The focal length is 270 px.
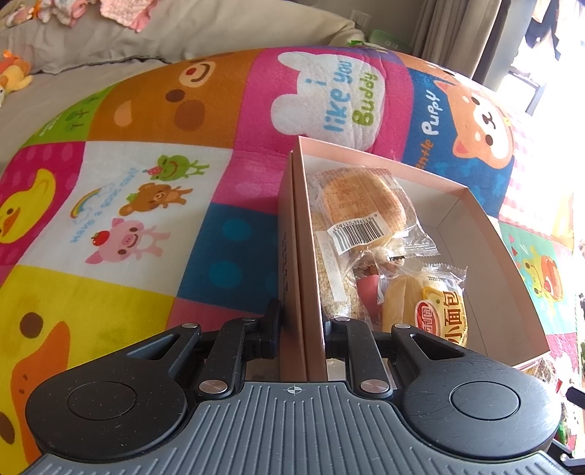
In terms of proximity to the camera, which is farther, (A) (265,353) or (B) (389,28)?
(B) (389,28)

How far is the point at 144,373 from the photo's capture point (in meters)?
0.061

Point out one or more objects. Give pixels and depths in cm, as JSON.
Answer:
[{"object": "barcode", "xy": [358, 234], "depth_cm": 17.6}, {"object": "yellow small-bread packet", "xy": [435, 311], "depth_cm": 15.3}, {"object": "pink box", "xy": [486, 234], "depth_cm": 21.7}, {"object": "colourful play mat", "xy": [146, 205], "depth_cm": 22.8}]

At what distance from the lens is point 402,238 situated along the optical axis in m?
0.180

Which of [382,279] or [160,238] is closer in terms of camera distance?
[382,279]

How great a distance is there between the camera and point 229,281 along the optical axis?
0.608 ft

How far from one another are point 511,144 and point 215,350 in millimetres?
467

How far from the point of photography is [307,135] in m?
0.295

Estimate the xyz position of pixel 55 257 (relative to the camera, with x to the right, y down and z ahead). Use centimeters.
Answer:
(-20.4, 1.4, 17.2)

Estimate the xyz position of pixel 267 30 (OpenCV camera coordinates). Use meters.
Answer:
(-0.075, -0.650, 0.665)

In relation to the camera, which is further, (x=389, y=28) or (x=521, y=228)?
(x=389, y=28)

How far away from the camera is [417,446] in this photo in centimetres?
3.9

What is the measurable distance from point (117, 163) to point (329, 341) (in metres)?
0.310

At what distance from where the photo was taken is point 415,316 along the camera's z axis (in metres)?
0.153

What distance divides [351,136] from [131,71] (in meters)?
0.753

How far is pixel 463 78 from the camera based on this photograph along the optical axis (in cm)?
34.3

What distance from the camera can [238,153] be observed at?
0.294m

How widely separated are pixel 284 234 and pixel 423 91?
0.908ft
